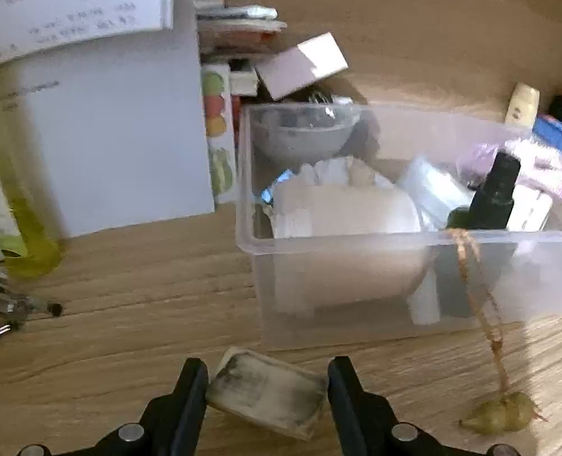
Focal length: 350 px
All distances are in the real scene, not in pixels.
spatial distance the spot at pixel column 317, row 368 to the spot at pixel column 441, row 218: 116 millimeters
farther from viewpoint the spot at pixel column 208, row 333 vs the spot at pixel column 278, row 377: The spot at pixel column 208, row 333
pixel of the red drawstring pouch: Not in this picture
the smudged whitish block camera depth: 105 millimeters
